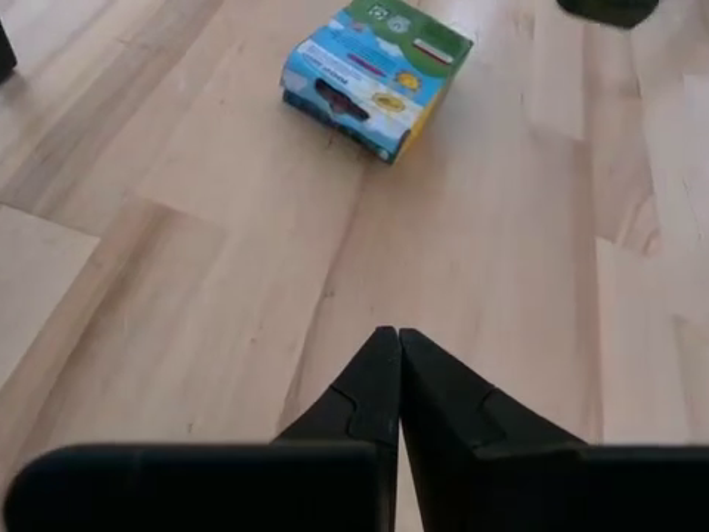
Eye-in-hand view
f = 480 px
Can you tell how far the spot at x=529, y=219 is from the camera, in inches? Round it. Answer in JSON.
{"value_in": 10}

What's the distance to the spot at x=77, y=210 from the camera position, in inches? Round it. Answer in JSON.
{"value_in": 8}

From this vantage point, how far off is the spot at x=607, y=213, in inches? Round it. Answer in JSON.
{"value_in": 11}

From this vantage point, how far off is the spot at x=367, y=76, in inches? Round it. Answer in JSON.
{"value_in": 10}

